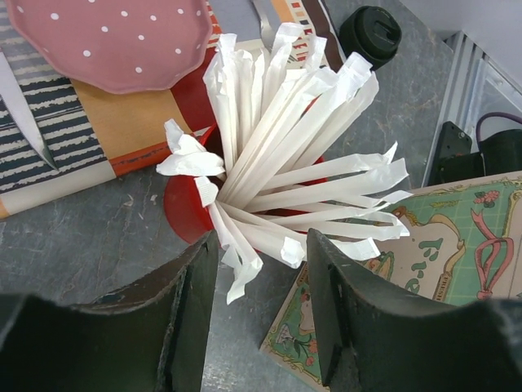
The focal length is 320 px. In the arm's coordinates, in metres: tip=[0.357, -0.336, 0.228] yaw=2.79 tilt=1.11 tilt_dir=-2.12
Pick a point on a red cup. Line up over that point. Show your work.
Red cup: pixel (194, 220)
Going straight down, the gripper lands at: (234, 241)
Gap right in the picture: about -0.015 m
Gap up in the picture: about 0.017 m
Picture right, in the arm's axes = (cos(yaw), sin(yaw)) = (cos(2.79), sin(2.79)) = (-0.939, 0.344)
Picture up, in the arm's axes = (-sin(yaw), cos(yaw)) = (-0.344, -0.939)
Move = gap right * picture right + gap up * picture up = -0.015 * (-0.939, 0.344) + 0.017 * (-0.344, -0.939) = (0.008, -0.021) m
Goal = tip + move = (0.357, -0.336) + (0.008, -0.021) = (0.365, -0.357) m
Length of the move = sqrt(0.008^2 + (-0.021)^2) = 0.022 m
Lined up already (within 0.02 m)? 0.022 >= 0.02, so no
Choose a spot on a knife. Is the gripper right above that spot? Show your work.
Knife: pixel (11, 94)
Going straight down, the gripper lands at: (234, 241)
Gap right in the picture: about -0.172 m
Gap up in the picture: about 0.139 m
Picture right, in the arm's axes = (cos(yaw), sin(yaw)) = (cos(2.79), sin(2.79)) = (-0.939, 0.344)
Picture up, in the arm's axes = (-sin(yaw), cos(yaw)) = (-0.344, -0.939)
Move = gap right * picture right + gap up * picture up = -0.172 * (-0.939, 0.344) + 0.139 * (-0.344, -0.939) = (0.114, -0.190) m
Goal = tip + move = (0.357, -0.336) + (0.114, -0.190) = (0.471, -0.526) m
Length of the move = sqrt(0.114^2 + (-0.190)^2) = 0.222 m
Lined up (within 0.02 m)? 0.222 >= 0.02, so no
